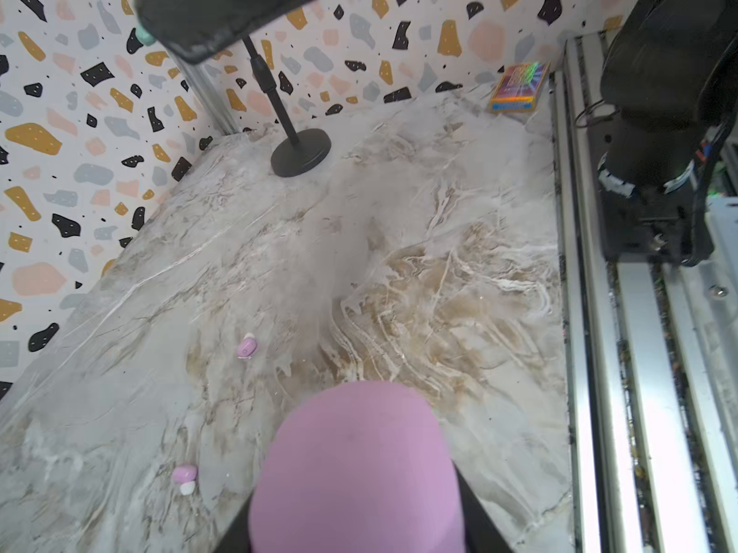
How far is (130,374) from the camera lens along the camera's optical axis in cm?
37.8

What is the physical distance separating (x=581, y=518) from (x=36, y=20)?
87.5 cm

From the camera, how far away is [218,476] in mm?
272

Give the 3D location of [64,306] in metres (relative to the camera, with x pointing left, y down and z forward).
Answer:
(0.522, 0.048, 0.512)

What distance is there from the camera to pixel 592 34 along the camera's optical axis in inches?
20.21

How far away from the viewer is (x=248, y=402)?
0.308m

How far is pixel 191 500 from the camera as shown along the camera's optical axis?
26.6 centimetres

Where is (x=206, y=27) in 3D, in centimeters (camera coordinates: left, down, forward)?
(4.3, -6.1, 8.3)

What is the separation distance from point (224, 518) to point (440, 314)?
0.828 feet

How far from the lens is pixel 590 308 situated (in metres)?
0.273

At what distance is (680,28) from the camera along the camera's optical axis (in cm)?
21.7

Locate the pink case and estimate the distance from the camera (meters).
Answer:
[354, 469], 0.059 meters

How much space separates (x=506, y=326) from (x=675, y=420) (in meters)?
0.119

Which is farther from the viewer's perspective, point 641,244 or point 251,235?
point 251,235

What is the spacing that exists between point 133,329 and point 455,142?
524 mm

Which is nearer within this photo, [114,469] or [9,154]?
[114,469]

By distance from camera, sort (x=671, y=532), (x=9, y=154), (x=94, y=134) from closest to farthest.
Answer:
(x=671, y=532), (x=9, y=154), (x=94, y=134)

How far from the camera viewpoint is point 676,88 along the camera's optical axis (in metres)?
0.226
